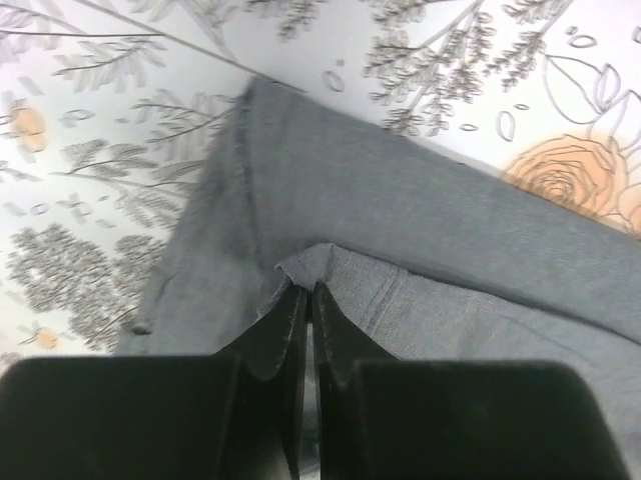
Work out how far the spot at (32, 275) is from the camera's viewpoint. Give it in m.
0.183 meters
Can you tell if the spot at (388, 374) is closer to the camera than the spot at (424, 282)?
yes
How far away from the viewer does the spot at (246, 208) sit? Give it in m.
0.149 meters
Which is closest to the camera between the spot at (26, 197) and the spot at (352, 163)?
the spot at (352, 163)
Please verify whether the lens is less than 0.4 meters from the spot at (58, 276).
yes
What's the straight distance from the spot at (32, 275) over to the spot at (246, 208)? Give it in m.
0.116 meters
